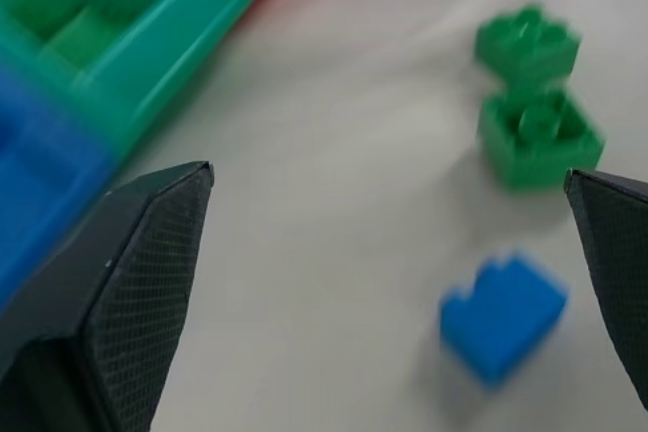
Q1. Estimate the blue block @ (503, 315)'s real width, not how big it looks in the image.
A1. approximately 2.2cm

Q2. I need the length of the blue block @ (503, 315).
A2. approximately 3.4cm

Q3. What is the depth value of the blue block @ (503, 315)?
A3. approximately 14.2cm

